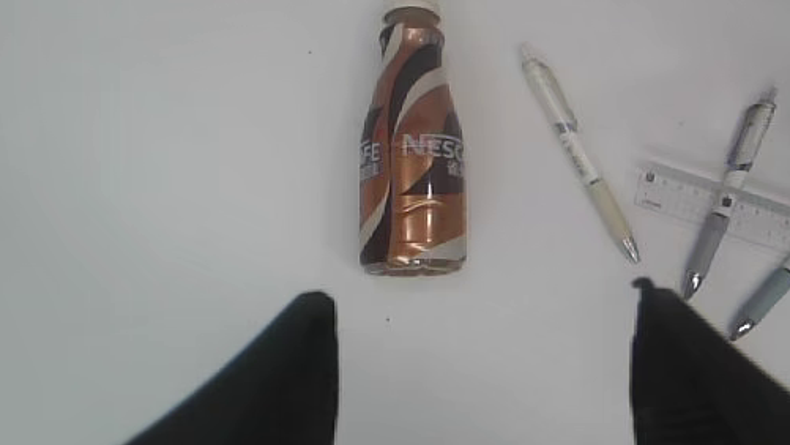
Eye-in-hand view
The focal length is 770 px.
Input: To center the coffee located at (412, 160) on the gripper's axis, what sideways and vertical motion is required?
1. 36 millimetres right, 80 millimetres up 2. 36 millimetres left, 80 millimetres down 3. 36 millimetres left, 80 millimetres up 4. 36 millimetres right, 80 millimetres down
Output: 2.
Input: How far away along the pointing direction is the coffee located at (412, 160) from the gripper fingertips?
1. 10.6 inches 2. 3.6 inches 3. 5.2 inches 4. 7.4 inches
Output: 1.
